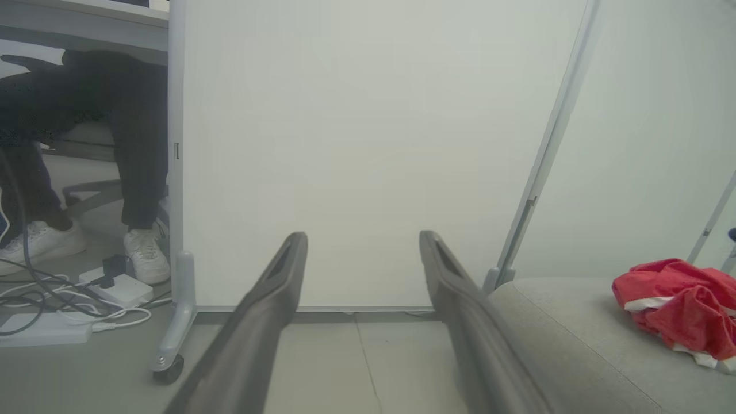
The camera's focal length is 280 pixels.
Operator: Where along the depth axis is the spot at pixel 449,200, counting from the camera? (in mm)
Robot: About 797 mm.
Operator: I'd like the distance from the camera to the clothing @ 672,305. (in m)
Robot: It's about 0.403 m away.
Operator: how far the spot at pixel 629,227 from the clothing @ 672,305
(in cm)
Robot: It comes to 79.0 cm.
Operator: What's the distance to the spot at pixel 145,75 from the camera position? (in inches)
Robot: It's about 29.8 in away.
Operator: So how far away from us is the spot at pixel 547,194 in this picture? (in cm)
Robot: It's 88.0 cm away.
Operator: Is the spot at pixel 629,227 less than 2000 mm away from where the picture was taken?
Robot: Yes.
